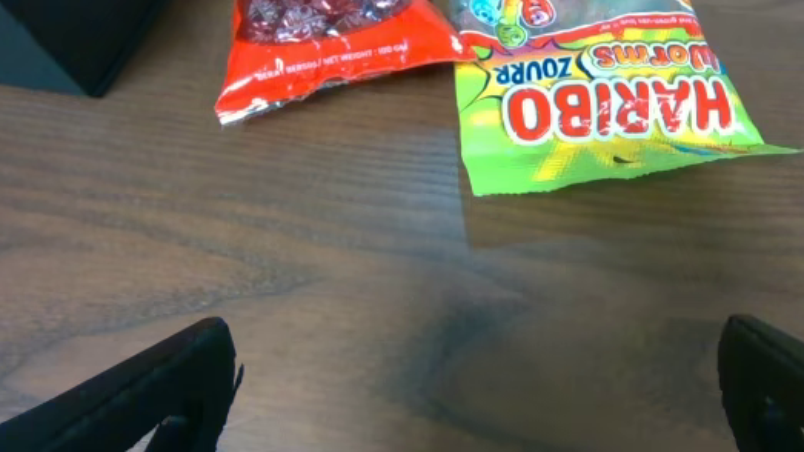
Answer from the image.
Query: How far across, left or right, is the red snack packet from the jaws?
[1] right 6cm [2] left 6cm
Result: 2
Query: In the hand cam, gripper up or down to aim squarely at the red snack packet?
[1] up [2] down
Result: 1
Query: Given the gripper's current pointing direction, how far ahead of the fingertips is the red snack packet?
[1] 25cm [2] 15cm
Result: 2
